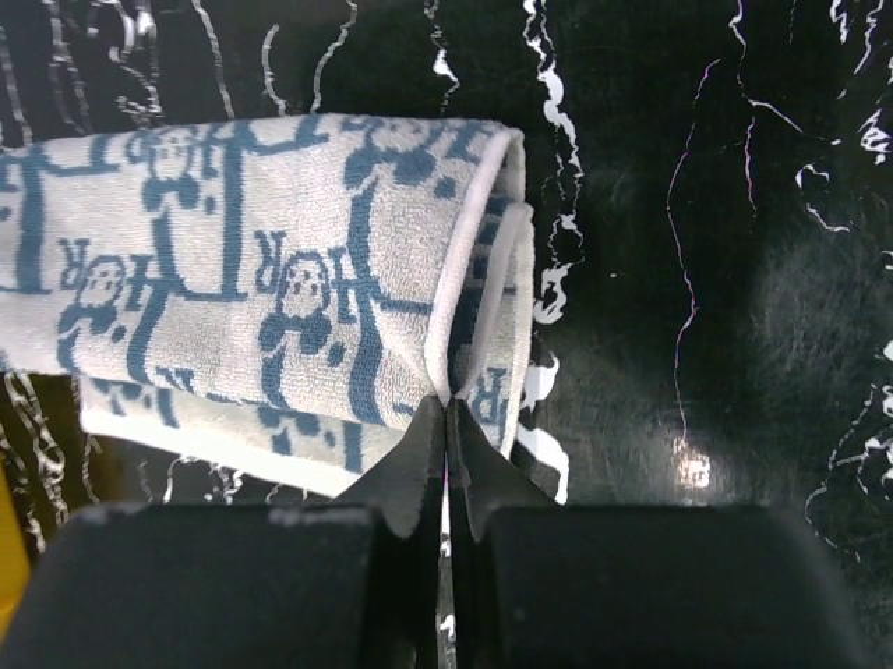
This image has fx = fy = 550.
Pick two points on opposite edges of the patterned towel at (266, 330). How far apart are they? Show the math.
True span ~ 15.9 cm
Edge pixels: (266, 120), (266, 477)
Apparent span = 477 - 120 = 357 px
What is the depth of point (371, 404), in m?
0.168
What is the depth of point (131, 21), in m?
0.242
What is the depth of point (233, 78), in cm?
22.9
